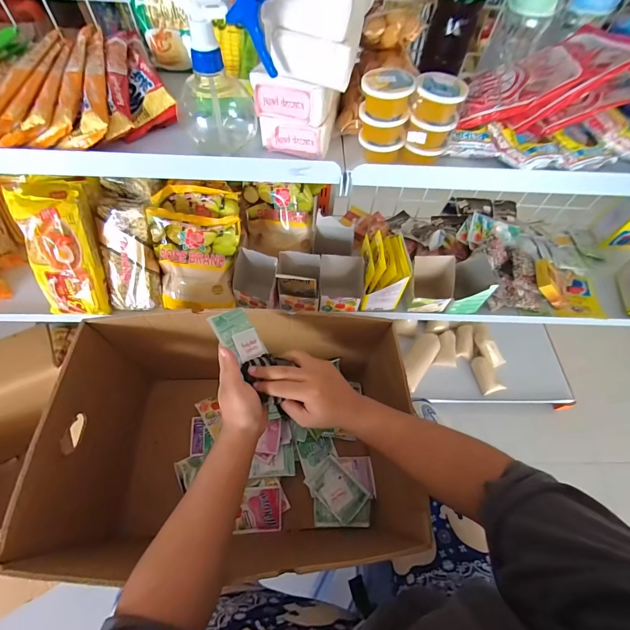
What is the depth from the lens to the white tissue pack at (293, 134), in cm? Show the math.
Edges: (261, 139), (332, 132)
Actual size across the view ~ 9.1 cm
Size in pixels = sqrt((332 - 261)**2 + (139 - 132)**2) = 71 px
Focal length ~ 330 px
Distance from the camera = focal length * actual size / size in pixels = 330 * 9.1 / 71 = 42.3 cm
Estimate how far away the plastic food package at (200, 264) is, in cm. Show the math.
Edges: (192, 215), (193, 310)
Actual size across the view ~ 18.8 cm
Size in pixels = sqrt((193 - 192)**2 + (310 - 215)**2) = 95 px
Distance from the camera = focal length * actual size / size in pixels = 330 * 18.8 / 95 = 65.3 cm
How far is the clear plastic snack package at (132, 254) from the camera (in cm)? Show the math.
Edges: (118, 200), (140, 311)
Actual size across the view ~ 22.0 cm
Size in pixels = sqrt((140 - 118)**2 + (311 - 200)**2) = 113 px
Distance from the camera = focal length * actual size / size in pixels = 330 * 22.0 / 113 = 64.2 cm
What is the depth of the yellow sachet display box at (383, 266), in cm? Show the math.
Edges: (380, 230), (378, 311)
Actual size across the view ~ 17.0 cm
Size in pixels = sqrt((380 - 378)**2 + (311 - 230)**2) = 81 px
Distance from the camera = focal length * actual size / size in pixels = 330 * 17.0 / 81 = 69.3 cm
